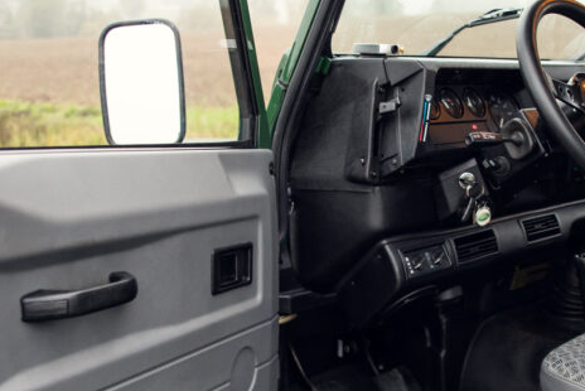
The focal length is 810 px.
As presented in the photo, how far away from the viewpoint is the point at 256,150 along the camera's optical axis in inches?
70.3

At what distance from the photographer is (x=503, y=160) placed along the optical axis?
230 centimetres

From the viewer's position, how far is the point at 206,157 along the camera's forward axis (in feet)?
5.31

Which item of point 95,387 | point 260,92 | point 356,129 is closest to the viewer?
point 95,387

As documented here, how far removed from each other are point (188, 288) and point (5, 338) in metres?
0.42

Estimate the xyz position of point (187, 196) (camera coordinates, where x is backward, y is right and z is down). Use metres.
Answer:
(-1.52, -0.19, 0.00)

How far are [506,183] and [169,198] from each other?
1.25m

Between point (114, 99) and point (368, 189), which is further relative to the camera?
point (368, 189)

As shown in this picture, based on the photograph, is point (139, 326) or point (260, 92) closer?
point (139, 326)

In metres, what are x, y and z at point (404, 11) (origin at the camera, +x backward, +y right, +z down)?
(-2.59, 0.35, -0.57)

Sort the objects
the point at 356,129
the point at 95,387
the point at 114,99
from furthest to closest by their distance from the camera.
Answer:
the point at 356,129 → the point at 114,99 → the point at 95,387

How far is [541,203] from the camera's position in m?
2.77

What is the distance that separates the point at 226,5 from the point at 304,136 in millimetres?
580

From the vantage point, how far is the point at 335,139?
87.7 inches

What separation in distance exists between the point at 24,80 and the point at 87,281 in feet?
3.48

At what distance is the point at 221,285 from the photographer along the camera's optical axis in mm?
1640

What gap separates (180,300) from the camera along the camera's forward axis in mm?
1527

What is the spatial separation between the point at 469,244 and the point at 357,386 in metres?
0.66

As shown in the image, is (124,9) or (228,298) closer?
(228,298)

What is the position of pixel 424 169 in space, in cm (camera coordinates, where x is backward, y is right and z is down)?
(-229, 37, -7)

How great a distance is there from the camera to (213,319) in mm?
1616

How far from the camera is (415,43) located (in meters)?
2.59

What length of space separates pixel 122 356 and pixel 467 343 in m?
1.86
